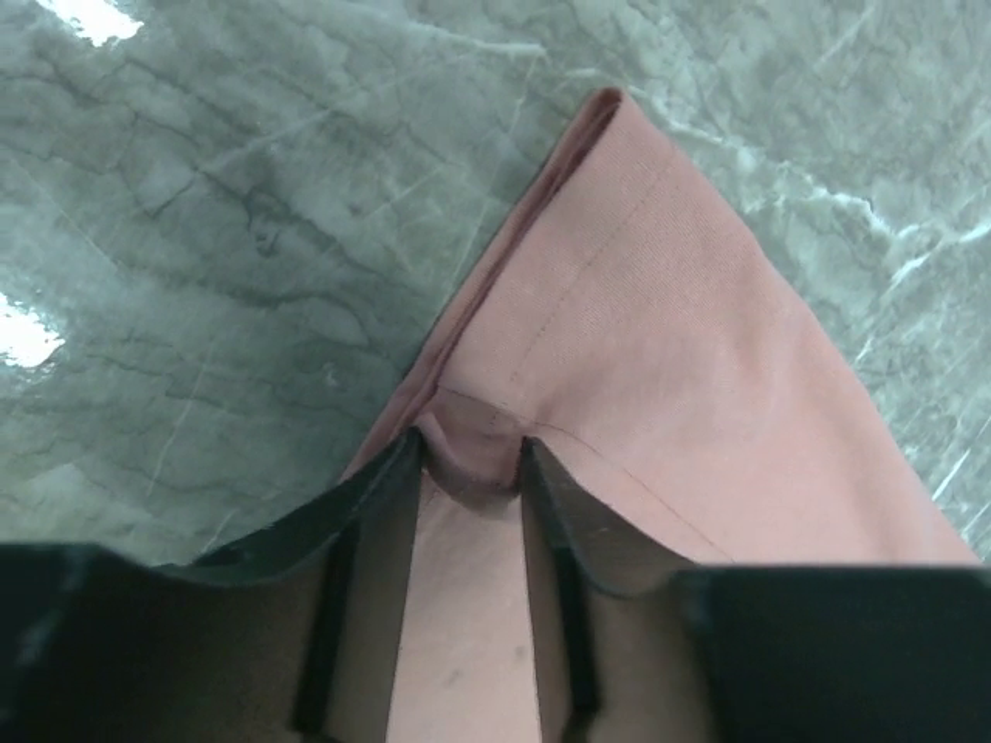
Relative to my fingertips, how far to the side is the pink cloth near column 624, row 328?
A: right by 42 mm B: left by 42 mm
A

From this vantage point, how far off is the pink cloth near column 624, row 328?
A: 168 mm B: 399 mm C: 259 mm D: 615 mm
A

